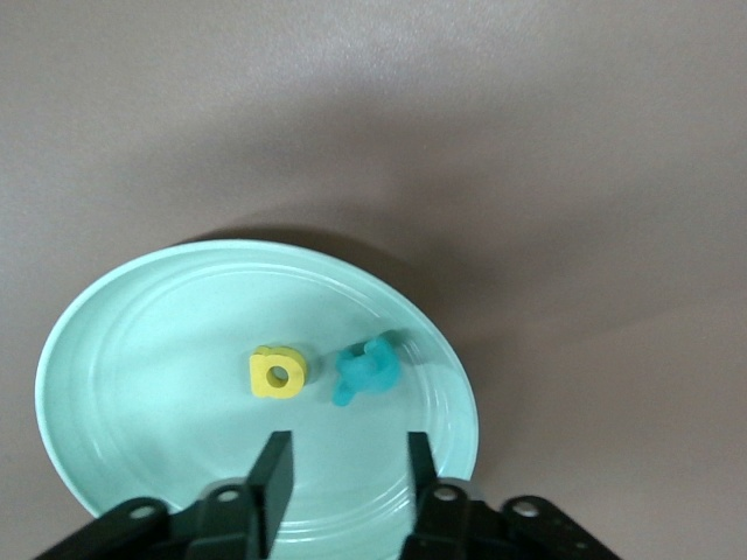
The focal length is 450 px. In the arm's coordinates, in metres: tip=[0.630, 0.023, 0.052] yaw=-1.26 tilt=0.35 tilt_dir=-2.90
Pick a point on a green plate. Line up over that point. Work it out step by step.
Green plate: at (141, 327)
Going straight down, the gripper lands at: (355, 384)
Gap right in the picture ≈ -0.095 m
Gap up in the picture ≈ 0.025 m
Picture right, in the arm's axes = (cos(yaw), sin(yaw)) = (cos(-1.26), sin(-1.26)) = (0.306, -0.952)
Picture up, in the arm's axes = (-sin(yaw), cos(yaw)) = (0.952, 0.306)
Move = gap right × picture right + gap up × picture up = -0.095 × (0.306, -0.952) + 0.025 × (0.952, 0.306) = (-0.005, 0.098) m
New position = tip + move = (0.630, 0.023) + (-0.005, 0.098) = (0.625, 0.121) m
Distance to move = √((-0.005)² + 0.098²) = 0.098 m
Lined up to begin with (within 0.02 m)? 0.098 ≥ 0.02, so no
